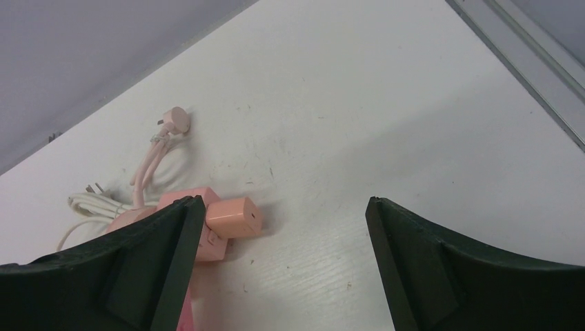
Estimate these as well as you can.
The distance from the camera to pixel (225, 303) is 31.9 centimeters.
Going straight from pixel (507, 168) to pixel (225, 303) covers 30.1 centimeters.
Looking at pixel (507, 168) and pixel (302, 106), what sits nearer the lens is pixel (507, 168).
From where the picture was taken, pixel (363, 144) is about 31.5 centimeters away.
